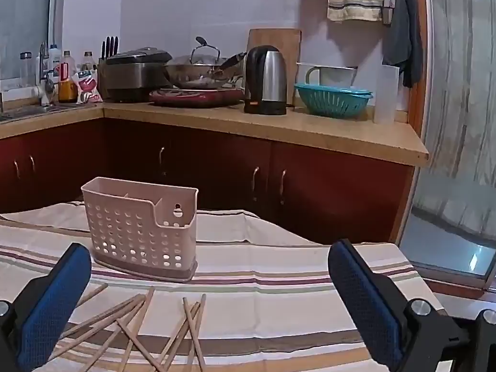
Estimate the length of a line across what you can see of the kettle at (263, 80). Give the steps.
Actual span ≈ 14.0 cm
Endpoints: (244, 80), (286, 80)
Apparent span = 286 − 244 = 42 px
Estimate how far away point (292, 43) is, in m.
1.192
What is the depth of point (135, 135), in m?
1.086
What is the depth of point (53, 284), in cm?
8.0
